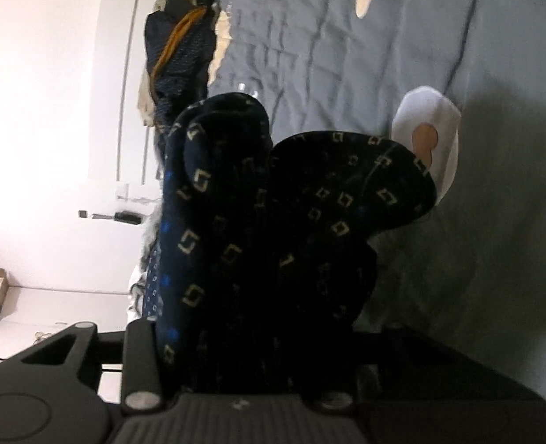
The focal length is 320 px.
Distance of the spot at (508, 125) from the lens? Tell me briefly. Its depth is about 117 millimeters.
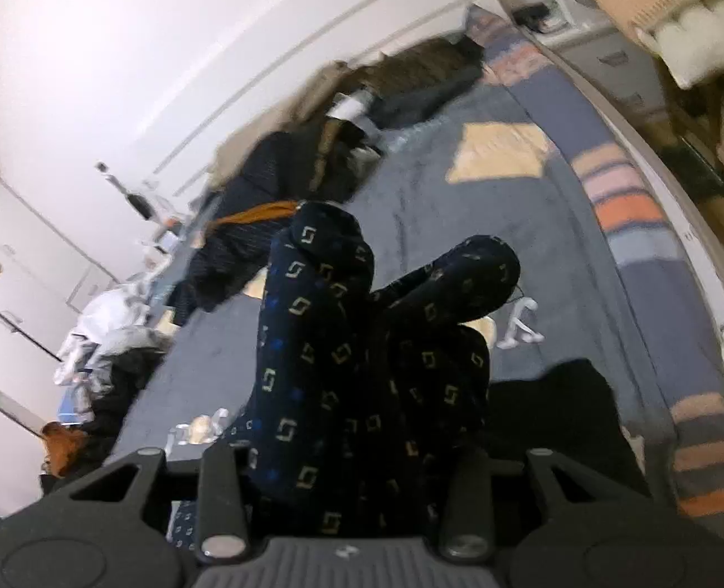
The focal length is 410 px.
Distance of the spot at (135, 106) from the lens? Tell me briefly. Its depth is about 1606 millimeters.
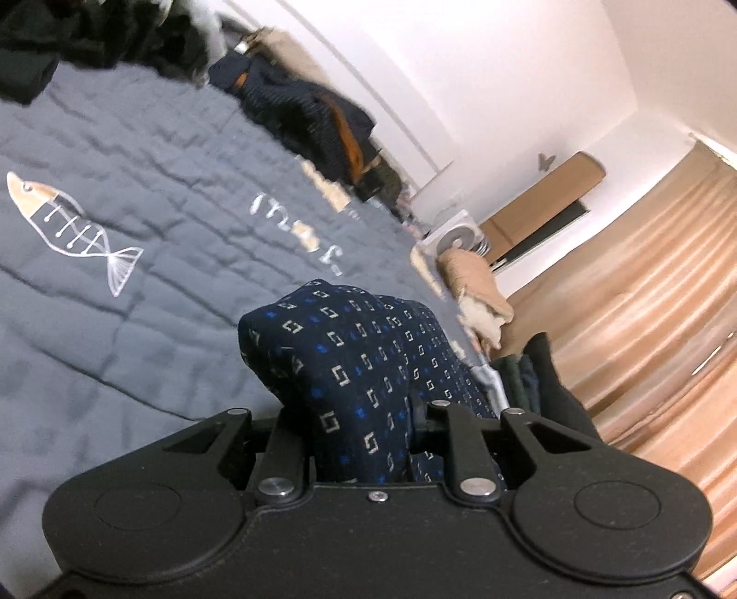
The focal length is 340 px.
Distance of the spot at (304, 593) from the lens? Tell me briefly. Its depth is about 35 millimeters.
